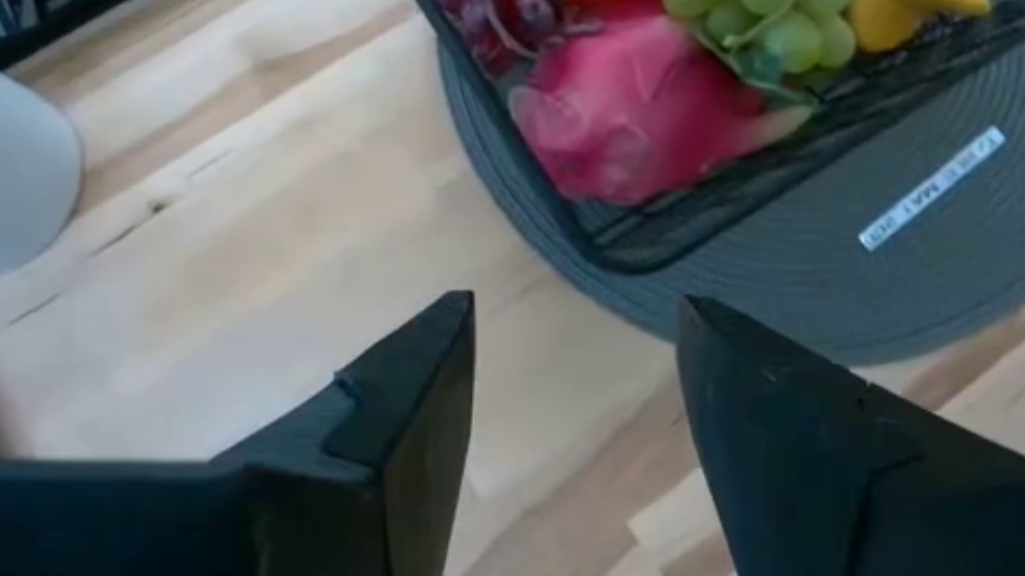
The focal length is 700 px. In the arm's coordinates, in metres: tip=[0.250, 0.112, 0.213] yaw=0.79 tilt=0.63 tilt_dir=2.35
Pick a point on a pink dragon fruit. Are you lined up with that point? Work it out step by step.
Pink dragon fruit: pixel (633, 111)
Where the gripper would land if it went straight down: (544, 379)
Error right in the image ~ 0.032 m
Error up in the image ~ 0.097 m
Image right, in the arm's axes = (cos(yaw), sin(yaw)) = (cos(0.79), sin(0.79)) = (0.704, 0.710)
Image up, in the arm's axes = (-sin(yaw), cos(yaw)) = (-0.710, 0.704)
Move = error right * image right + error up * image up = 0.032 * (0.704, 0.710) + 0.097 * (-0.710, 0.704) = (-0.046, 0.091) m
Goal = tip + move = (0.250, 0.112) + (-0.046, 0.091) = (0.204, 0.203) m
Distance to move = sqrt((-0.046)**2 + 0.091**2) = 0.102 m
Lined up (within 0.02 m)? 0.102 >= 0.02, so no
